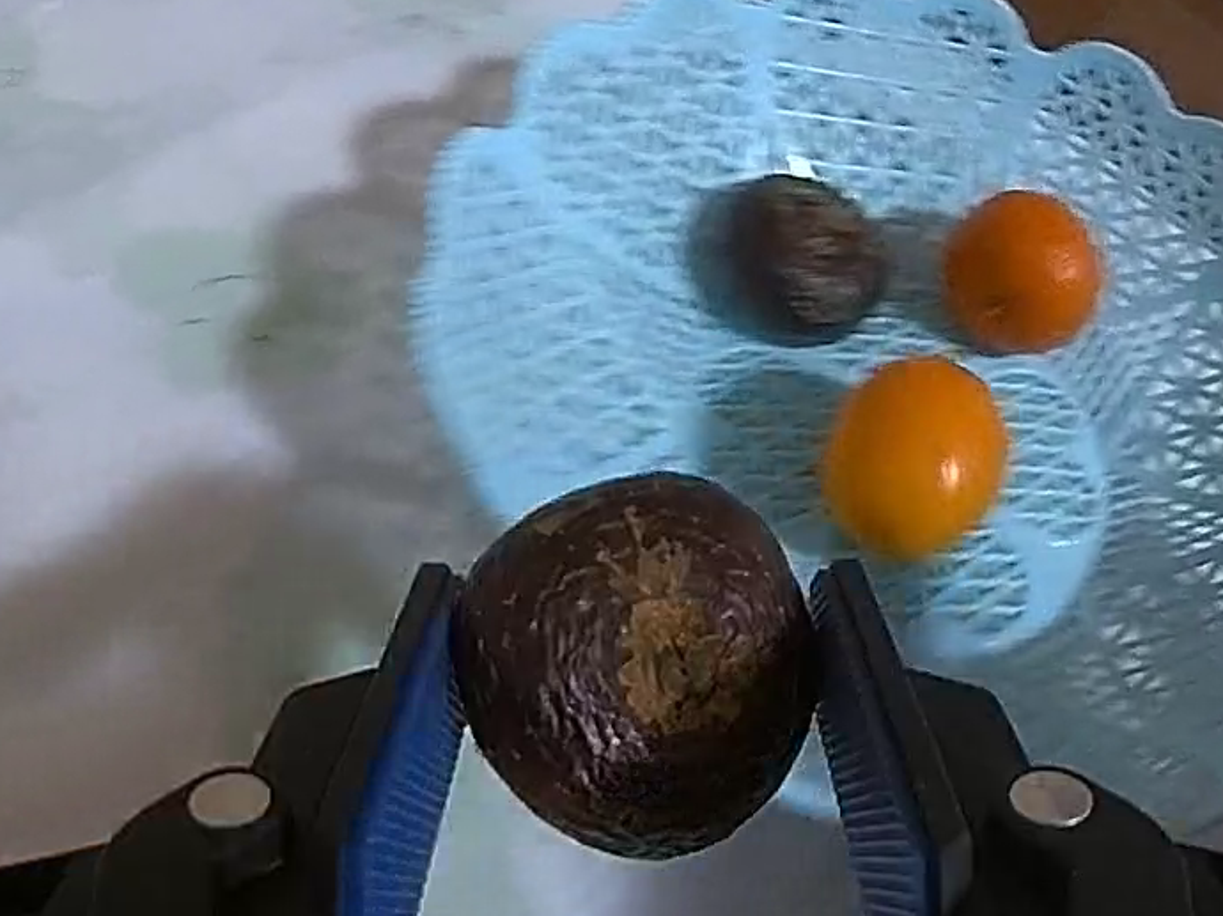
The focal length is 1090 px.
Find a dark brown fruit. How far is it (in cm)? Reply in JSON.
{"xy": [635, 667], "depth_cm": 10.2}
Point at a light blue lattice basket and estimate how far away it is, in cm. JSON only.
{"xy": [1177, 587], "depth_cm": 21.4}
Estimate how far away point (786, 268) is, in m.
0.240
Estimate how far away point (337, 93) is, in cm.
29.5
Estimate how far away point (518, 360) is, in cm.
20.3
